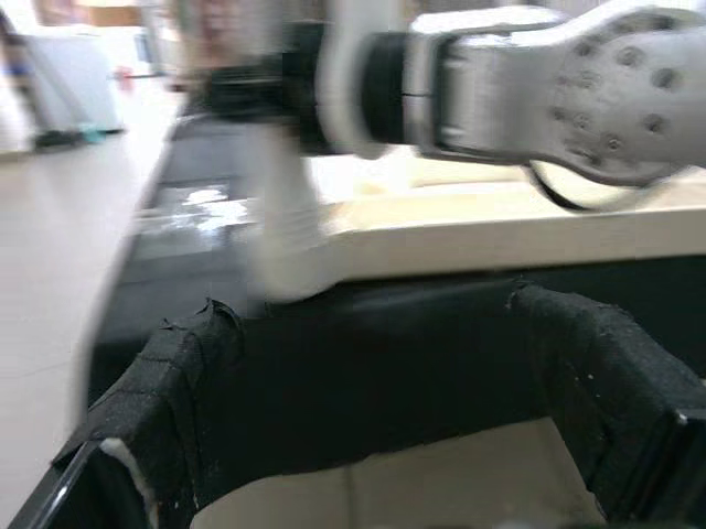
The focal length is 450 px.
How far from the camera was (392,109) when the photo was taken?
19.8cm

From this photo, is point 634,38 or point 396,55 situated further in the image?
point 396,55

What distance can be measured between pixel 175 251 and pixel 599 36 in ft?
1.061

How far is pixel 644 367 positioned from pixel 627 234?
0.924ft

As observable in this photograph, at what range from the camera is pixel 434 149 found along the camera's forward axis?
0.662 ft

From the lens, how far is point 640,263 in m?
0.318

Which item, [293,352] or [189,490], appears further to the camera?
[293,352]

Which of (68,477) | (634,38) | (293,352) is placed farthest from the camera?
(293,352)

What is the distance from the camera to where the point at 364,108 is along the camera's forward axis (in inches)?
7.94

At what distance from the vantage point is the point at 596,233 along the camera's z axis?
0.306 metres

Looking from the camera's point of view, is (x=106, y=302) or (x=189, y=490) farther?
(x=106, y=302)

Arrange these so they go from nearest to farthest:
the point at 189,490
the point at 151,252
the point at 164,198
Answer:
1. the point at 189,490
2. the point at 151,252
3. the point at 164,198

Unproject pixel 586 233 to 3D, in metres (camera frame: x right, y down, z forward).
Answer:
(0.153, -0.018, 0.306)

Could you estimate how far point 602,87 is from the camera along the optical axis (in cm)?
14.8

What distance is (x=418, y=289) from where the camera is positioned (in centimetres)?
30.5

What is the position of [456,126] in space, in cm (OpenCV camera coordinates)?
(4.0, -5.6, 18.8)

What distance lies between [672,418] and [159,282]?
1.063ft

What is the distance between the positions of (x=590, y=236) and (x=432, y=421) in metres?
0.170

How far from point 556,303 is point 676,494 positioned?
0.037 metres

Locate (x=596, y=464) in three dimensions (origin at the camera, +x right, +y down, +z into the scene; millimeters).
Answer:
(39, 34, 74)

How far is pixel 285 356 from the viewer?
0.285 meters

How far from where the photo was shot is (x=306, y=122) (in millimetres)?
216

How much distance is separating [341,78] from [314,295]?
14.9cm
